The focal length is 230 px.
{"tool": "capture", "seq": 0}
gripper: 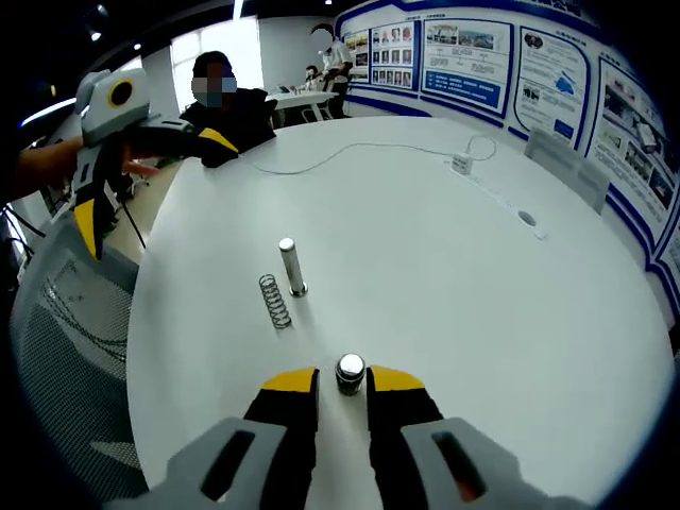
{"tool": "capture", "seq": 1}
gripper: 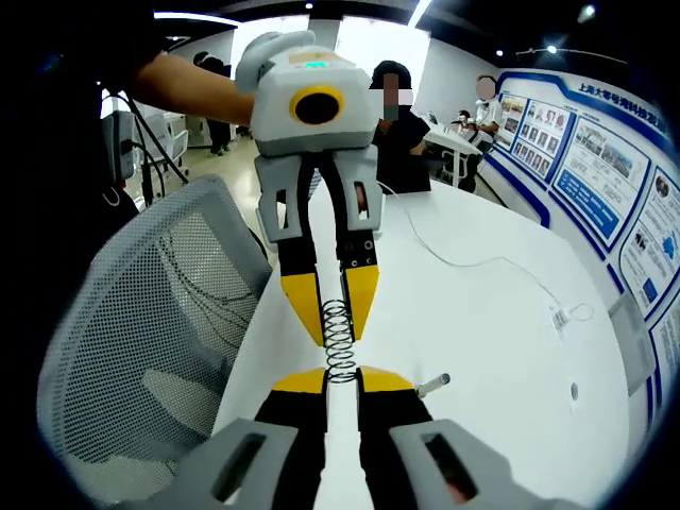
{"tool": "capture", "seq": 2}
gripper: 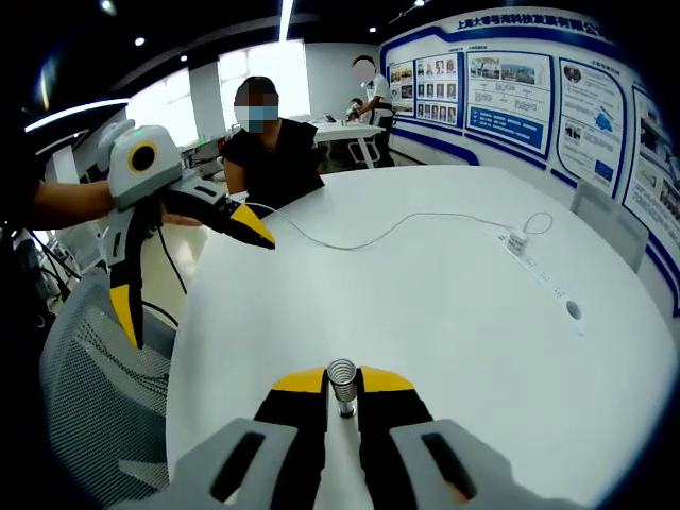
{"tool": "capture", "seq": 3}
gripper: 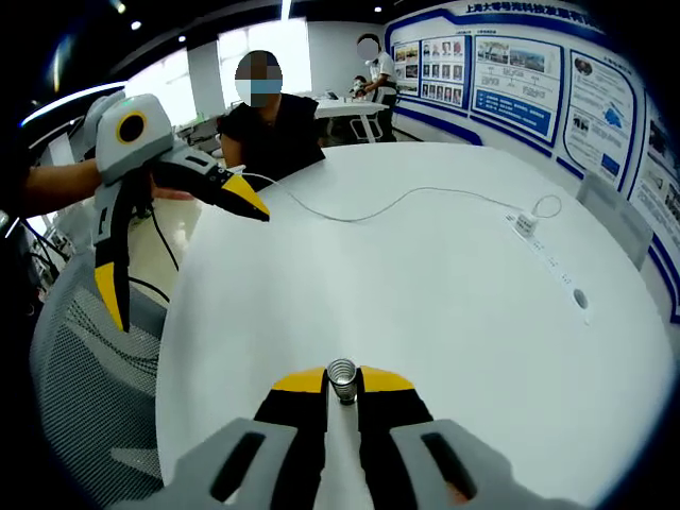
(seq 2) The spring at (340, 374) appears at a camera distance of 0.115 m.
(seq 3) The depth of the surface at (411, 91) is 2.907 m.
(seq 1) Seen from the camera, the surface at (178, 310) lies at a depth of 0.199 m.
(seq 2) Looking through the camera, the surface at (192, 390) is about 0.185 m away.
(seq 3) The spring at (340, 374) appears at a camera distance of 0.115 m.
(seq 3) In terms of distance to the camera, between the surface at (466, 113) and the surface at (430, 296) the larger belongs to the surface at (466, 113).
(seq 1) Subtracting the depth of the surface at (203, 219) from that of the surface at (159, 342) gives -0.056 m.
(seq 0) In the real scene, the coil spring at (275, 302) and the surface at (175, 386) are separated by 0.126 m, point to point.
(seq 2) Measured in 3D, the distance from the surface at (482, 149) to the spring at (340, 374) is 2.858 m.
